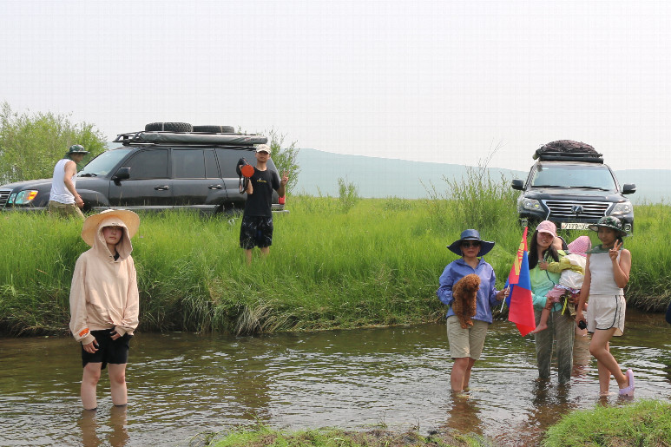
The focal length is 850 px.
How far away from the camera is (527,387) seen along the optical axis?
847 centimetres

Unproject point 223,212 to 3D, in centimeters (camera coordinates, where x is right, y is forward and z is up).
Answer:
(-222, 1698, 22)

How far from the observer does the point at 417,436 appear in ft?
21.2

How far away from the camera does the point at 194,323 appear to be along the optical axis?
462 inches

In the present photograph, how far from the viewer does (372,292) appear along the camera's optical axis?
12.5 meters

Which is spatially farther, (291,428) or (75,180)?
(75,180)

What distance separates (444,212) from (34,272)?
30.6 feet

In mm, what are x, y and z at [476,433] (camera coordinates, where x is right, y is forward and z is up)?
(1147, 6785, -1703)

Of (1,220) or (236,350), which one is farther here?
(1,220)

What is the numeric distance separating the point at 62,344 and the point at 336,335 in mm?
3492

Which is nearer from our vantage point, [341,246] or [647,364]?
[647,364]

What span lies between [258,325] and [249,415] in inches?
163

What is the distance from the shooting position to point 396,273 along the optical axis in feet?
43.1

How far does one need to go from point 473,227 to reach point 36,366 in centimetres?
1060

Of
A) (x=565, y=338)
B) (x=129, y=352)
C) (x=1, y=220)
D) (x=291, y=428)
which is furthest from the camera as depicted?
(x=1, y=220)

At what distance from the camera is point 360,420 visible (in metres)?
7.27

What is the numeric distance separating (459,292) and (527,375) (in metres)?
1.93

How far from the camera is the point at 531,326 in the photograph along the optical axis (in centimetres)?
823

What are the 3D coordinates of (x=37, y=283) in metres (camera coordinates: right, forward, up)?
(-3.97, 11.52, -0.80)

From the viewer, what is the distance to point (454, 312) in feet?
25.9

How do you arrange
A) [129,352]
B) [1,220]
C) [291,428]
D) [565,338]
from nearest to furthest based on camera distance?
[291,428] → [565,338] → [129,352] → [1,220]

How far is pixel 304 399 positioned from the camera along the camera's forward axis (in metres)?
8.02

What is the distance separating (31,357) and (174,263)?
2.58 m
